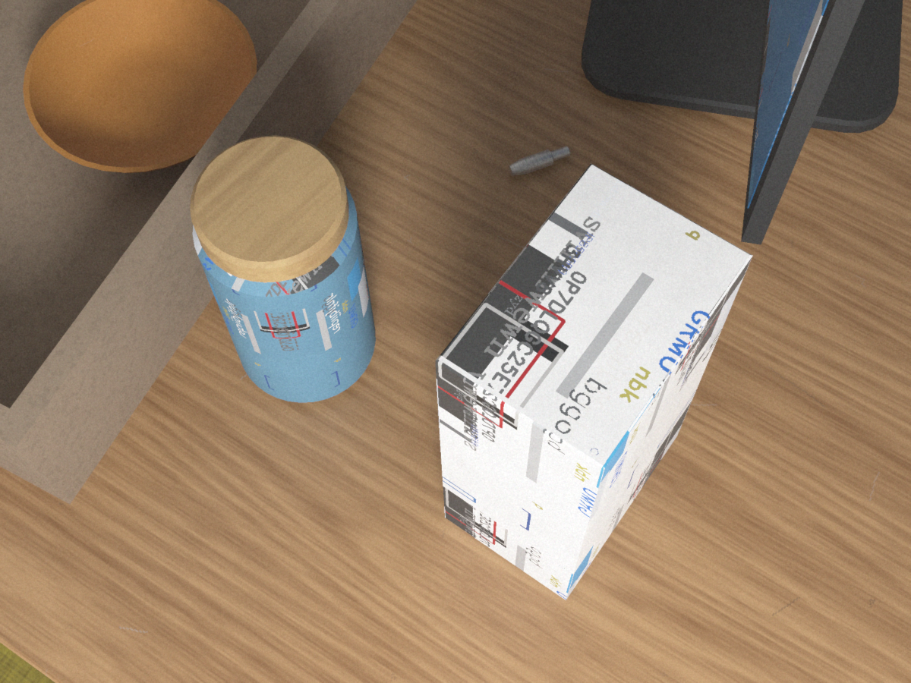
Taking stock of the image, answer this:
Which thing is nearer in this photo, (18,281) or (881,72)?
(18,281)

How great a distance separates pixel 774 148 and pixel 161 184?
1.100ft

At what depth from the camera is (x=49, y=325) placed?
1.994 ft

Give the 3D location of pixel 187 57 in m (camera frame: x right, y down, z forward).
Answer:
(-0.146, -0.155, 0.673)

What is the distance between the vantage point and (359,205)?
0.639 metres

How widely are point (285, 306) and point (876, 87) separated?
355mm

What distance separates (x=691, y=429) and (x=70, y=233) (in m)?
0.328

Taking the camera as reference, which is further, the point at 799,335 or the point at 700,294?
the point at 799,335

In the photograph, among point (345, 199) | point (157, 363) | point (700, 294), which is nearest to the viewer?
point (700, 294)

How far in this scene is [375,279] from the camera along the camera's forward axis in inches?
24.42

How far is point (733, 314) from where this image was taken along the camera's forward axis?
0.610 metres

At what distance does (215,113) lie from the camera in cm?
65.4

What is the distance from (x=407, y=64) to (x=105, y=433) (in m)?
0.261

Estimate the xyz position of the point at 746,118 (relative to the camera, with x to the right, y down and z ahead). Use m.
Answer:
(0.156, -0.120, 0.660)

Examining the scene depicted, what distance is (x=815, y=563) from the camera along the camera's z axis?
1.821ft

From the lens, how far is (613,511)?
0.507 m

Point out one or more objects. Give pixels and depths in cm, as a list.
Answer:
- box [579, 374]: 40.6 cm
- bowl [137, 80]: 66.7 cm

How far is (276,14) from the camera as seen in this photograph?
69.0 centimetres
